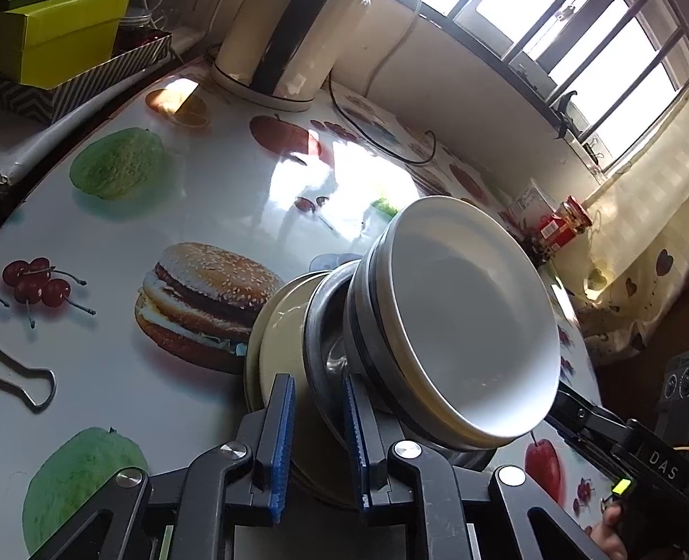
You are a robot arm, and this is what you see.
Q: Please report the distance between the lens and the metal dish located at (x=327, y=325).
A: 13.4 cm.
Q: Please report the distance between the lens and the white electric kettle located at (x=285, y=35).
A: 24.7 cm.
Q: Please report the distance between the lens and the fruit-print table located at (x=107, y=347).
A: 14.0 cm.
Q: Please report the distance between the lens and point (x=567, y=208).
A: 48.8 cm.
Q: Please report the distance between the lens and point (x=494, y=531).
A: 5.3 cm.
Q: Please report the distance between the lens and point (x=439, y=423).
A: 10.0 cm.
